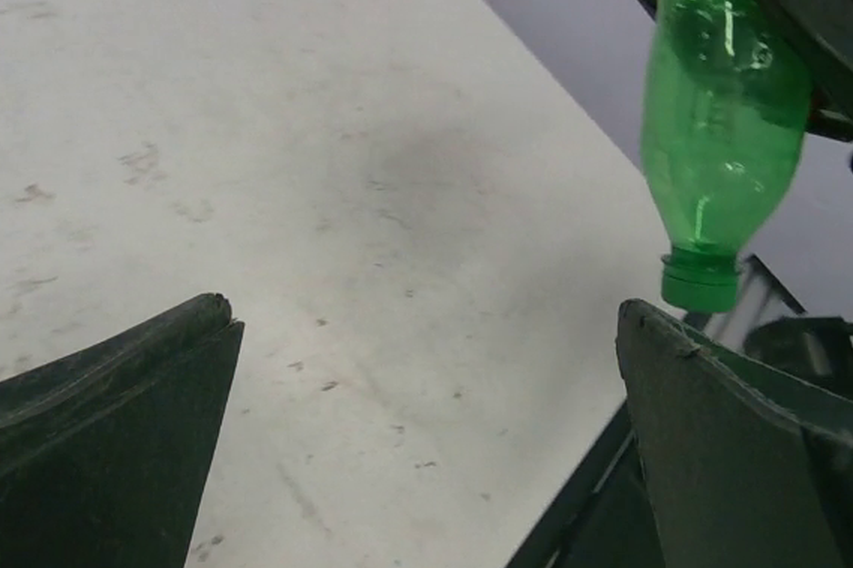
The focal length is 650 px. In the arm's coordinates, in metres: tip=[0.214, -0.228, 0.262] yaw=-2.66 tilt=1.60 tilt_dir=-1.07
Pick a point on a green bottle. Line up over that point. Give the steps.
Green bottle: at (727, 78)
Going straight down, the gripper lands at: (166, 561)
Error right in the picture ≈ 0.096 m
Error up in the picture ≈ 0.109 m
Picture right, in the arm's axes = (cos(yaw), sin(yaw)) = (cos(-2.66), sin(-2.66)) = (-0.886, -0.463)
Picture up, in the arm's axes = (-sin(yaw), cos(yaw)) = (0.463, -0.886)
Move = error right × picture right + error up × picture up = 0.096 × (-0.886, -0.463) + 0.109 × (0.463, -0.886) = (-0.035, -0.141) m
Goal = tip + move = (0.214, -0.228) + (-0.035, -0.141) = (0.179, -0.369) m
Distance to move = √((-0.035)² + (-0.141)²) = 0.145 m
Lined up already (within 0.02 m)? 0.145 ≥ 0.02, so no
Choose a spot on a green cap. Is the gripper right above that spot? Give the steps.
Green cap: at (702, 276)
Going straight down, the gripper lands at: (166, 561)
Error right in the picture ≈ 0.132 m
Error up in the picture ≈ 0.072 m
Picture right, in the arm's axes = (cos(yaw), sin(yaw)) = (cos(-2.66), sin(-2.66)) = (-0.886, -0.463)
Picture up, in the arm's axes = (-sin(yaw), cos(yaw)) = (0.463, -0.886)
Move = error right × picture right + error up × picture up = 0.132 × (-0.886, -0.463) + 0.072 × (0.463, -0.886) = (-0.084, -0.125) m
Goal = tip + move = (0.214, -0.228) + (-0.084, -0.125) = (0.130, -0.353) m
Distance to move = √((-0.084)² + (-0.125)²) = 0.151 m
Lined up (within 0.02 m)? 0.151 ≥ 0.02, so no
